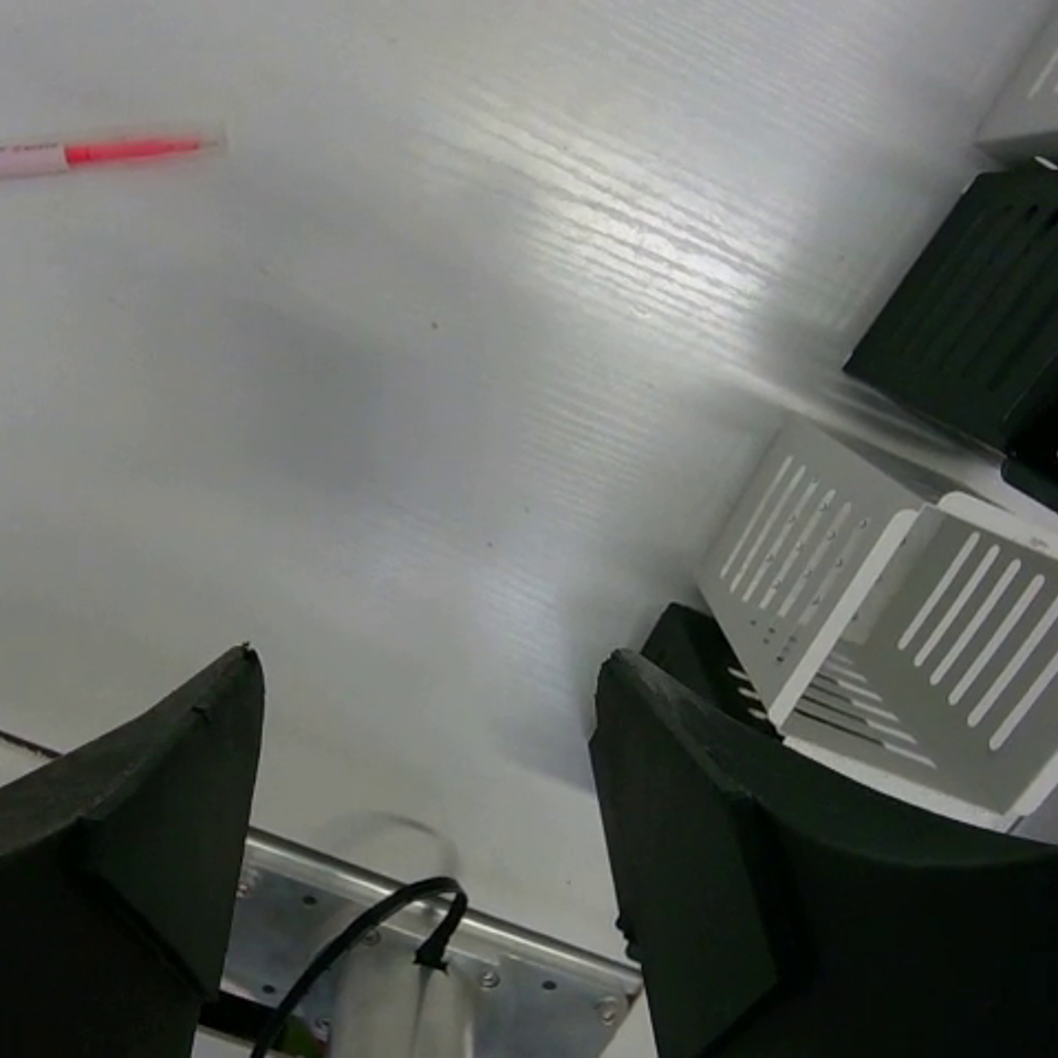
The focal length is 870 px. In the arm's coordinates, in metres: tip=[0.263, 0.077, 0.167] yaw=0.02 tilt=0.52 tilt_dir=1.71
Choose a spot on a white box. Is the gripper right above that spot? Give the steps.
White box: at (915, 638)
Spot straight below the gripper: (467, 432)
Error right in the image ≈ 0.167 m
Error up in the image ≈ -0.070 m
Image right, in the arm's axes = (cos(yaw), sin(yaw)) = (cos(0.02), sin(0.02)) = (1.000, 0.020)
Image up, in the arm's axes = (-sin(yaw), cos(yaw)) = (-0.020, 1.000)
Move = error right × image right + error up × image up = 0.167 × (1.000, 0.020) + (-0.070) × (-0.020, 1.000) = (0.168, -0.067) m
Goal = tip + move = (0.263, 0.077) + (0.168, -0.067) = (0.431, 0.010) m
Distance to move = √(0.168² + (-0.067)²) = 0.181 m
Lined up (within 0.02 m)? 0.181 ≥ 0.02, so no
